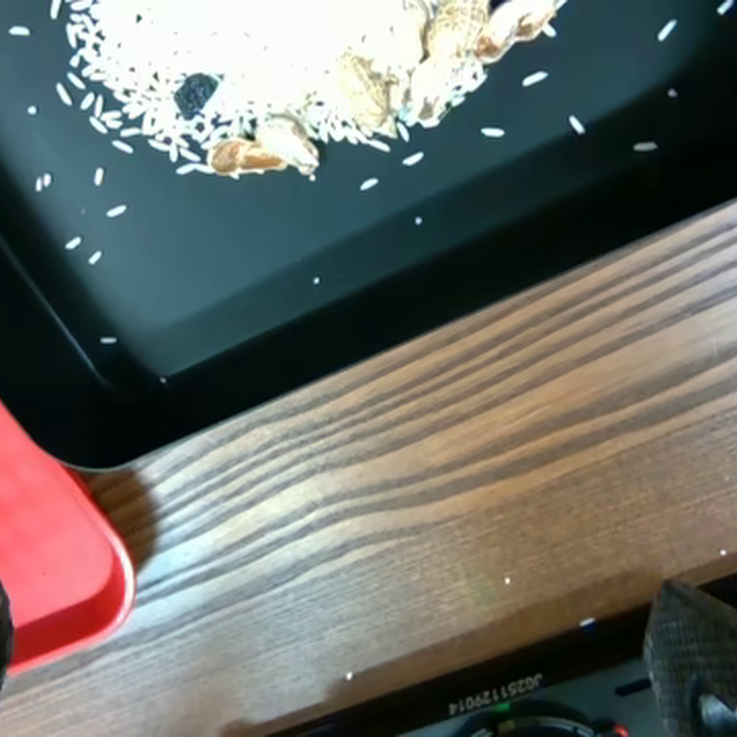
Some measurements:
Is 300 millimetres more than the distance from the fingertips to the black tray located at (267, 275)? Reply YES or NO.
YES

